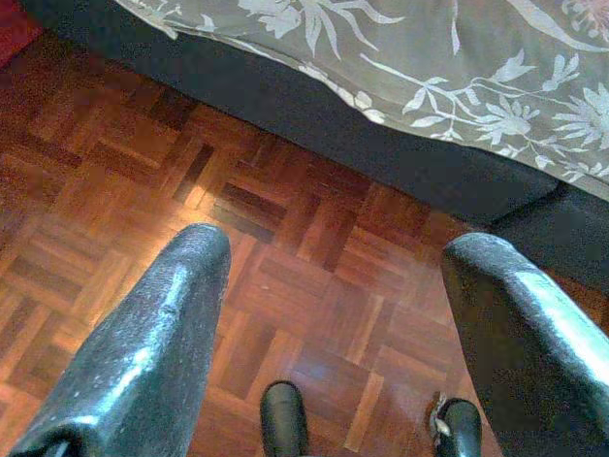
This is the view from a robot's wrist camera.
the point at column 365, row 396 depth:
67.8 cm
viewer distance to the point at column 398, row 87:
44.3 cm
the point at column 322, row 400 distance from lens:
66.7 cm
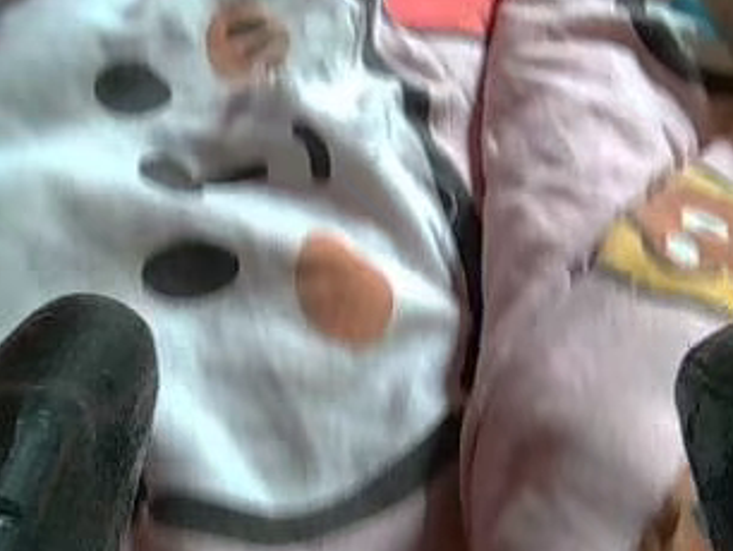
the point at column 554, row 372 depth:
21.8 cm
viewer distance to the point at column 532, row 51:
31.1 cm
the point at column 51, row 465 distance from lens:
6.9 cm
